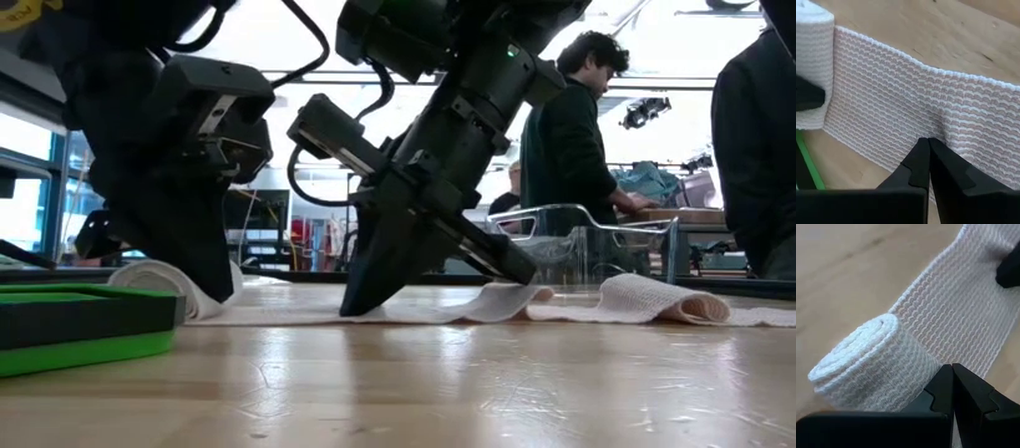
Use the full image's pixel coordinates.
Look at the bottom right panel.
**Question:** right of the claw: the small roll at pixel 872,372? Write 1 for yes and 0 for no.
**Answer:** 0

